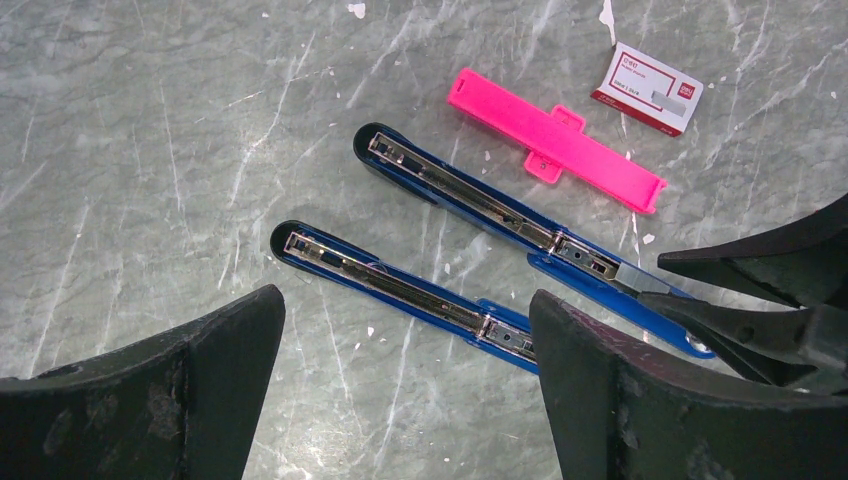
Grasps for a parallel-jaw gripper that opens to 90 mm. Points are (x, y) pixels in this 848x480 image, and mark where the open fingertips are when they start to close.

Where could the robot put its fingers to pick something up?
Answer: [[530, 193], [567, 117]]

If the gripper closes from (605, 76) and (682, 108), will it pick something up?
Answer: No

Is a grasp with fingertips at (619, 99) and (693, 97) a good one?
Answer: No

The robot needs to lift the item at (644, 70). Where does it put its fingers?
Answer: [[627, 130], [660, 54]]

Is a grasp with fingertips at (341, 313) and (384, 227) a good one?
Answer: Yes

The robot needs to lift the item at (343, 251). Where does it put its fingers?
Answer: [[392, 322], [419, 258]]

